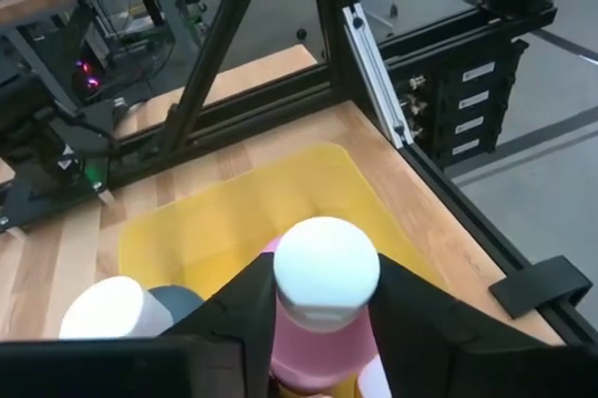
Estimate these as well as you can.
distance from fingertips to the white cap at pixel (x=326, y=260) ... 18 millimeters
